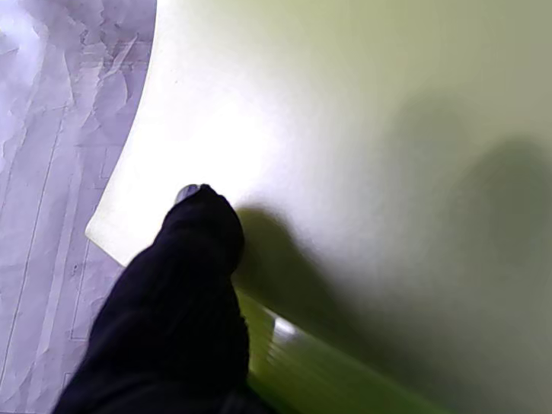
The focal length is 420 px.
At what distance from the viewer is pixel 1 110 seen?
796 millimetres

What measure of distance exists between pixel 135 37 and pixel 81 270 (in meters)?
0.457

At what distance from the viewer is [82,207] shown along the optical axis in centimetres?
69.6

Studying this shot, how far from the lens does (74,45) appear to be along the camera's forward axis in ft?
2.714

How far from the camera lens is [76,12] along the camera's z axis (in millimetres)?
862

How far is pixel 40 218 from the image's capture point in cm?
69.9

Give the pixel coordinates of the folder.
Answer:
(447, 151)

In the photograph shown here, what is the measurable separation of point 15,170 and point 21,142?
55mm

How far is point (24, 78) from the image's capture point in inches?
32.24

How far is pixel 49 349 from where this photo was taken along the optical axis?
2.036 feet

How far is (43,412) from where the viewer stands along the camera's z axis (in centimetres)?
58.9

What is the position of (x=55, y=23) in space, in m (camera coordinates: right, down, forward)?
(-0.455, -0.378, 0.860)

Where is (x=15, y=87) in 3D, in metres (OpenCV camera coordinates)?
(-0.507, -0.232, 0.812)
